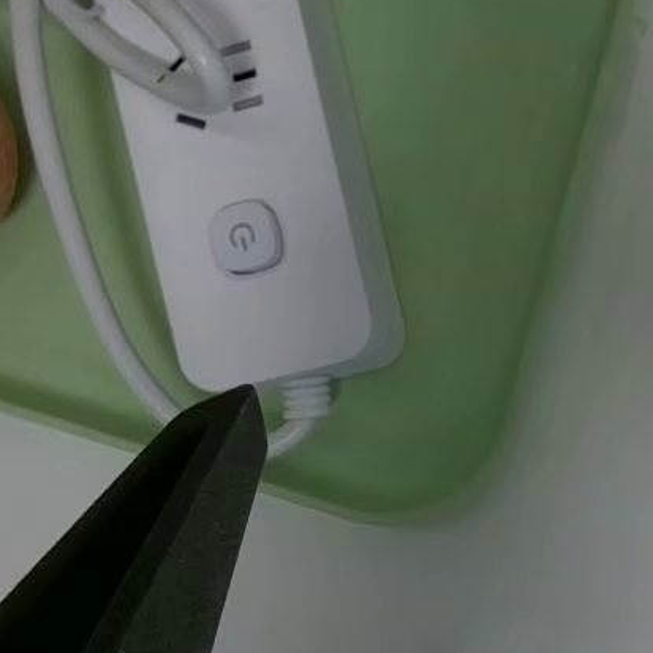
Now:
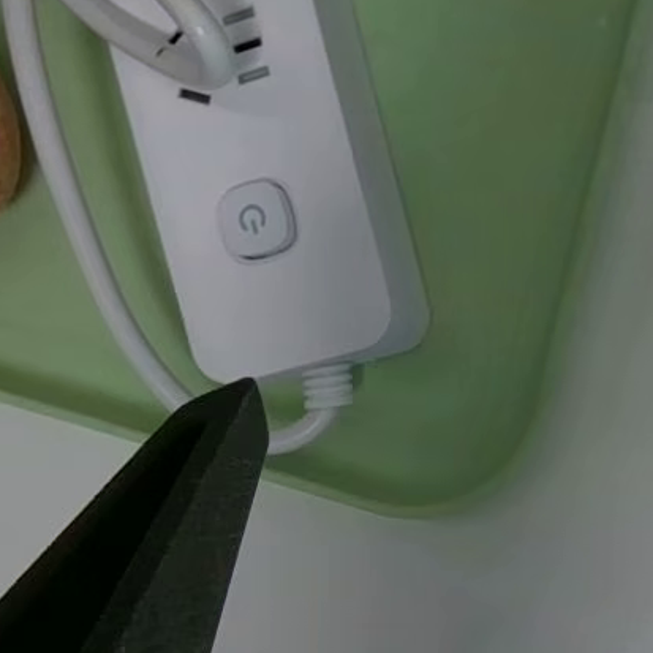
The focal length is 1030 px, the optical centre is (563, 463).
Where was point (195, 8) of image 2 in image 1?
[199, 39]
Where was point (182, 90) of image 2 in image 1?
[179, 115]
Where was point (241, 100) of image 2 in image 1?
[235, 126]
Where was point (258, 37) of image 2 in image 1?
[253, 68]
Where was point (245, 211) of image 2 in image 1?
[236, 228]
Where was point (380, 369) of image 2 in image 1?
[357, 381]
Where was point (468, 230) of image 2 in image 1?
[444, 255]
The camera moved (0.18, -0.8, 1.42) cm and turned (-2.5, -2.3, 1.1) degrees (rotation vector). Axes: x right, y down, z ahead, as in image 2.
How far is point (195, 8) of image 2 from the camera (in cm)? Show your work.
Same point in image 1: (199, 39)
Lens distortion: small
Without the rotation = (199, 39) rotated by (2.5, 2.3, -1.1) degrees = (230, -2)
Disparity in x = 230 - 195 = 35 px
Pixels from centre = 230 - 563 = -333 px
Depth = (focal length * move right - pixels from centre * move ahead) / disparity = (1030 * 0.18 - (-333) * 1.42) / 35 = (185.4 - (-472.86)) / 35 = 658.26 / 35 = 18.8 cm
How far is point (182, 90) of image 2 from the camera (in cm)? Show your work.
Same point in image 1: (179, 115)
Lens distortion: small
Without the rotation = (179, 115) rotated by (2.5, 2.3, -1.1) degrees = (213, 77)
Disparity in x = 213 - 182 = 31 px
Pixels from centre = 213 - 563 = -350 px
Depth = (focal length * move right - pixels from centre * move ahead) / disparity = (1030 * 0.18 - (-350) * 1.42) / 31 = (185.4 - (-497)) / 31 = 682.4 / 31 = 22.0 cm
